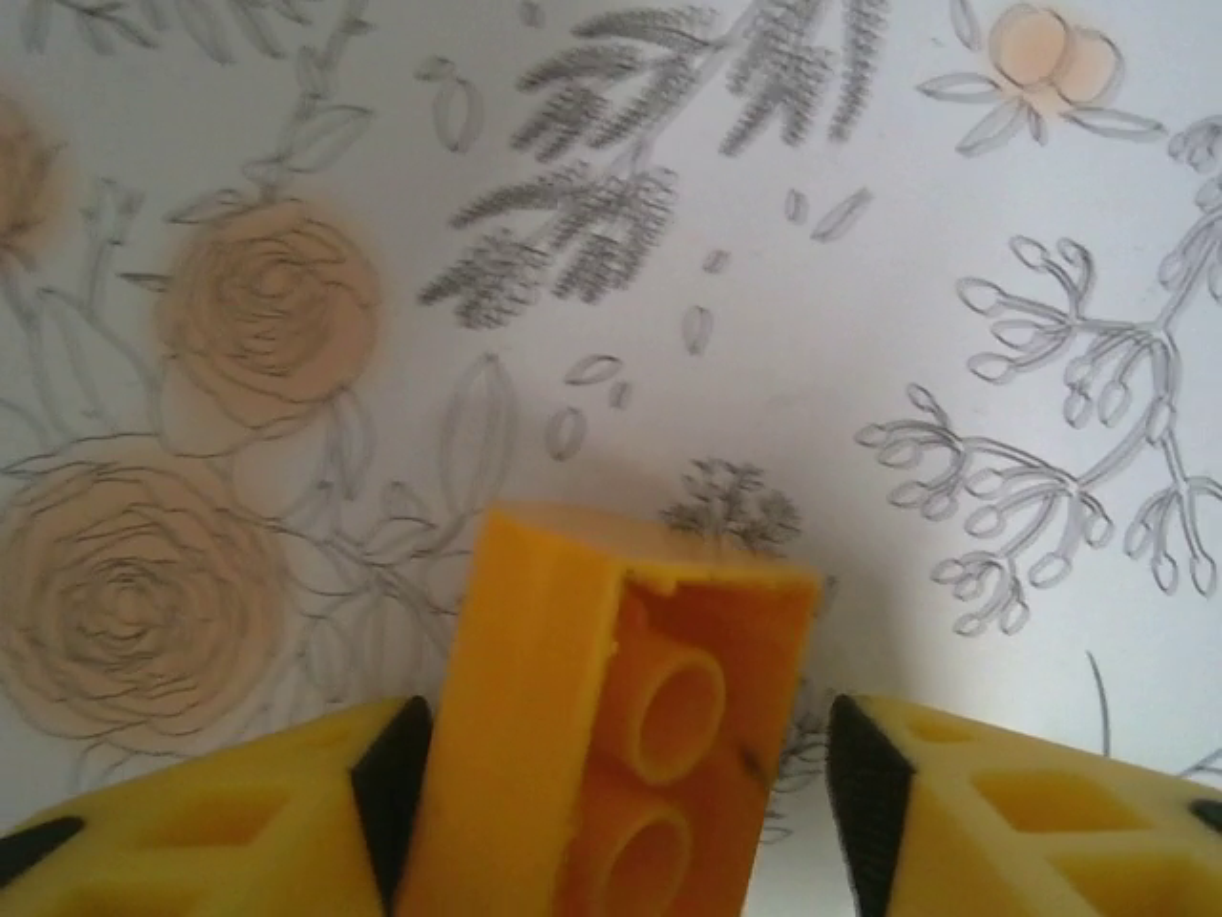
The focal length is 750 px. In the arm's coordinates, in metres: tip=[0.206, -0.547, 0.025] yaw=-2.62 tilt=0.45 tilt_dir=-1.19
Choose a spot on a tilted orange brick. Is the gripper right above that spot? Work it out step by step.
Tilted orange brick: pixel (611, 707)
Where the gripper would land: (631, 732)
Gap right in the image ≈ -0.003 m
Gap up in the image ≈ 0.011 m
Image right, in the arm's axes = (cos(yaw), sin(yaw)) = (cos(-2.62), sin(-2.62)) = (-0.867, -0.498)
Image up, in the arm's axes = (-sin(yaw), cos(yaw)) = (0.498, -0.867)
Move = gap right × image right + gap up × image up = -0.003 × (-0.867, -0.498) + 0.011 × (0.498, -0.867) = (0.008, -0.008) m
Target = tip + move = (0.206, -0.547) + (0.008, -0.008) = (0.214, -0.555) m
Length of the move = √(0.008² + (-0.008)²) = 0.011 m
Lined up (within 0.02 m)? 0.011 < 0.02, so yes
